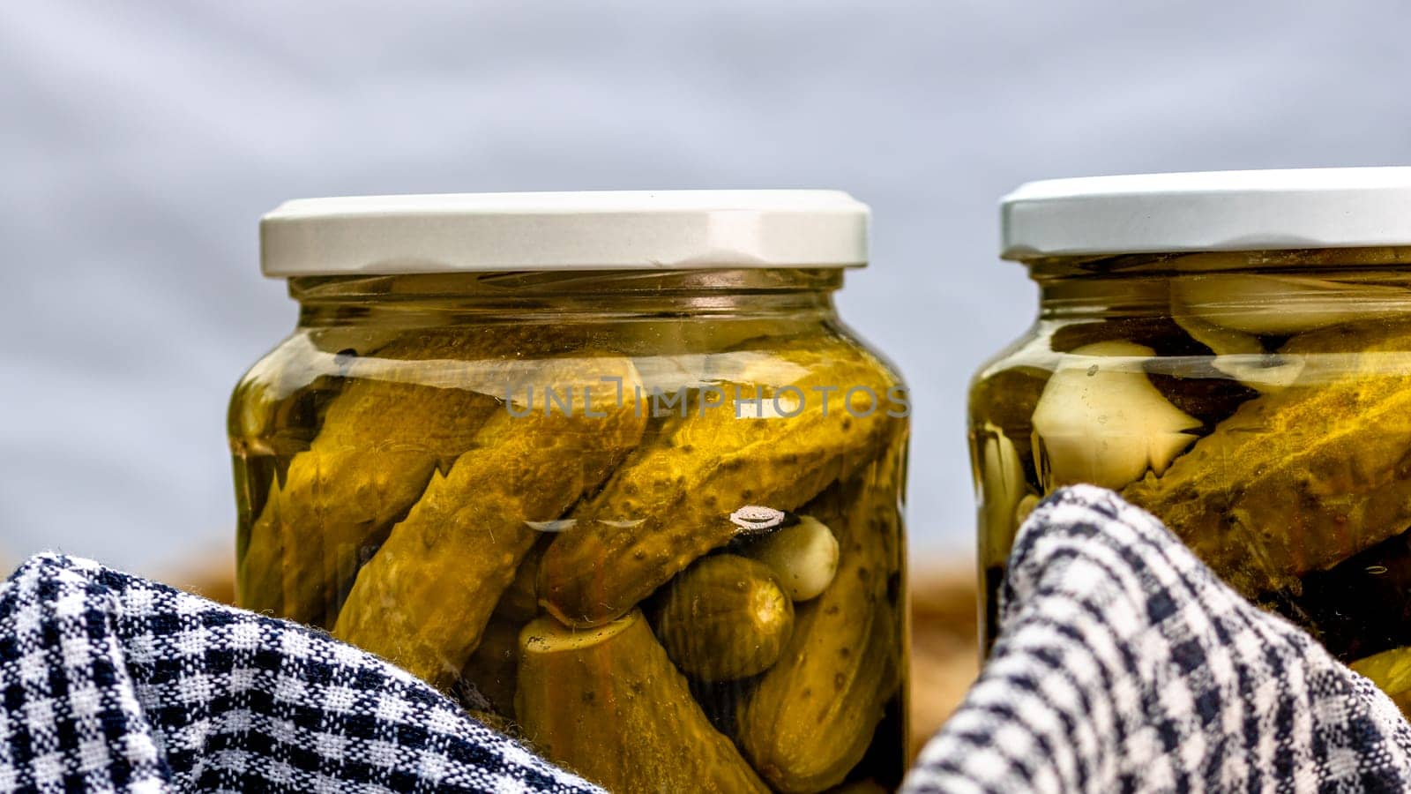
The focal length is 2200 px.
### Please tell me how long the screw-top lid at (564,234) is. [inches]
3.2 inches

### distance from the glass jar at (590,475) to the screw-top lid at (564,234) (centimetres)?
3.3 centimetres

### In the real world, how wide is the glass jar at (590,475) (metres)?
0.101 metres

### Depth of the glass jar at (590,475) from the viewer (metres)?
0.296 metres

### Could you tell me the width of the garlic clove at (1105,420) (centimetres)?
2.0 centimetres

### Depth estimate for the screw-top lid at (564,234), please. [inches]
11.6 inches

